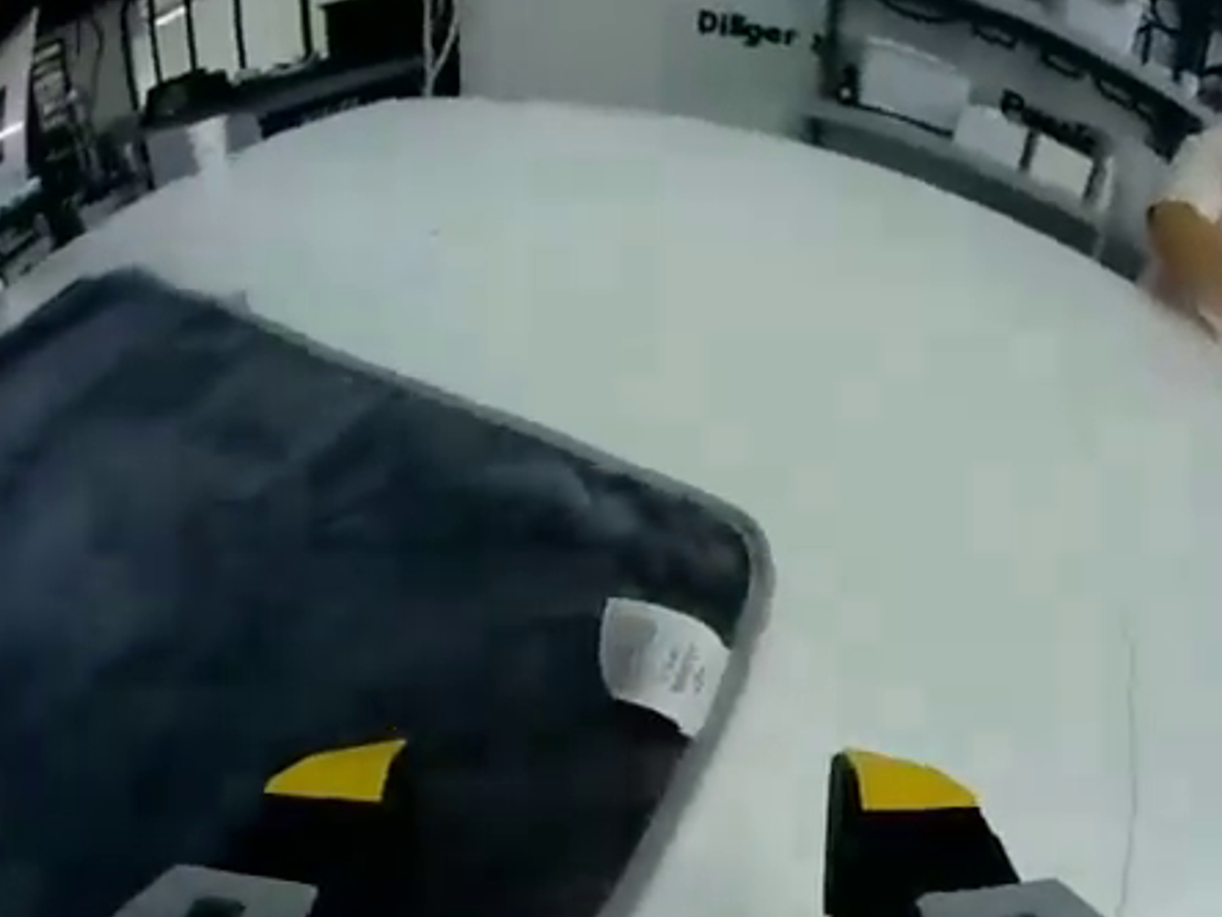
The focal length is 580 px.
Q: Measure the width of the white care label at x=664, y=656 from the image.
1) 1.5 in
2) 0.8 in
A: 1
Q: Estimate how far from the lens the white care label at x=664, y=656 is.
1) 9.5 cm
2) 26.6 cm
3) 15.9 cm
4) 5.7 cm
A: 3
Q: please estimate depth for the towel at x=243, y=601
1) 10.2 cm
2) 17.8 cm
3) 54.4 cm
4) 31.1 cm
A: 2
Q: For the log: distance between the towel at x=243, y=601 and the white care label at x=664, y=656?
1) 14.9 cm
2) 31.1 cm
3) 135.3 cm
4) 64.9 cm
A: 1
